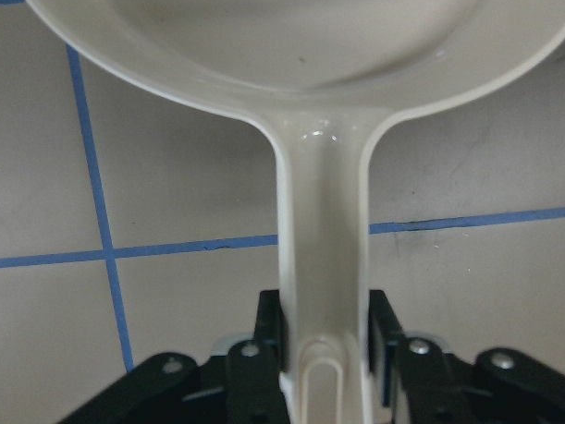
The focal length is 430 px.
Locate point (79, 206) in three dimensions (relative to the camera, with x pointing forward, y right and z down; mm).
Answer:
(417, -193, -5)

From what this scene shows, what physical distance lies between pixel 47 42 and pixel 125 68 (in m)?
0.30

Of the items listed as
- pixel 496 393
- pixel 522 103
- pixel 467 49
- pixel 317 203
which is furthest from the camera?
pixel 522 103

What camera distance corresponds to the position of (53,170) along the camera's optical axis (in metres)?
0.41

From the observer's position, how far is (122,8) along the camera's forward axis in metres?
0.18

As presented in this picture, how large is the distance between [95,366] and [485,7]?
459 mm

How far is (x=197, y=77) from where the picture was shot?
187 mm

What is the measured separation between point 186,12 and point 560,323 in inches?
17.49

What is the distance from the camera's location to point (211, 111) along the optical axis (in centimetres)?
14.8

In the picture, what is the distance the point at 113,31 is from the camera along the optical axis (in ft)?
0.56

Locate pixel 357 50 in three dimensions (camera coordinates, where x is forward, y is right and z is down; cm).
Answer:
(19.3, 3.4, -7.3)

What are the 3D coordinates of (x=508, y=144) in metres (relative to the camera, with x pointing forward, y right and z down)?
(0.391, 0.207, -0.062)

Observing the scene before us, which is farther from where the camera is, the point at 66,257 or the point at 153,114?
the point at 66,257

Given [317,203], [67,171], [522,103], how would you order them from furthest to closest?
[67,171], [522,103], [317,203]

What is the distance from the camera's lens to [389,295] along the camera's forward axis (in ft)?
1.39

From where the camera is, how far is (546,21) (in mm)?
153

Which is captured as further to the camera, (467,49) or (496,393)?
(467,49)

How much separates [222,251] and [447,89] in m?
0.30

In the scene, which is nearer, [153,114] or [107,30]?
[107,30]

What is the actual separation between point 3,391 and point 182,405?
0.47 meters

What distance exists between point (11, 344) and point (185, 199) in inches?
9.48

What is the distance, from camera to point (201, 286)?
428mm

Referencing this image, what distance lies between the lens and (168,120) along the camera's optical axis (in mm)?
398
